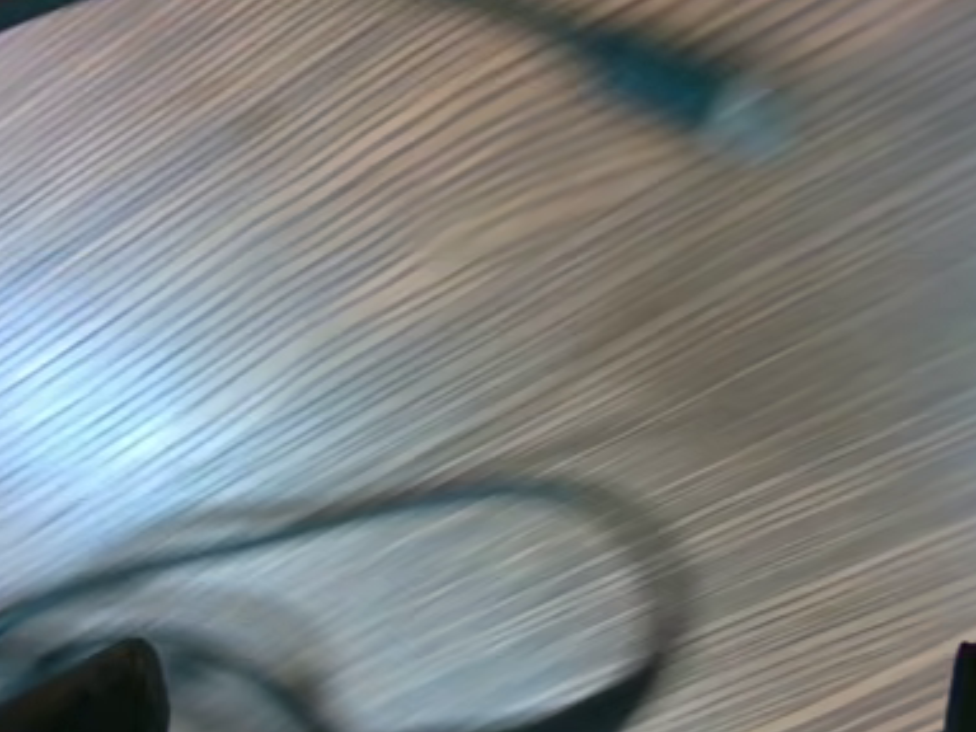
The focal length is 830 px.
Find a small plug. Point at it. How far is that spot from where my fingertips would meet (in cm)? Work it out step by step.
Where the fingertips would meet: at (567, 684), depth ≈ 9.5 cm
Small plug: at (674, 82), depth ≈ 16.3 cm
Ahead = object depth − fingertip depth = 16.3 − 9.5 = 6.8 cm
Right of the fingertips ≈ 2.1 cm
Down from the fingertips ≈ -9.4 cm
Distance = √(ahead² + right² + down²) = √(6.8² + 2.1² + (-9.4)²) = 11.8 cm
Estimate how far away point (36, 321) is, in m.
0.179
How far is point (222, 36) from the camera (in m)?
0.166
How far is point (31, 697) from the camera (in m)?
0.074
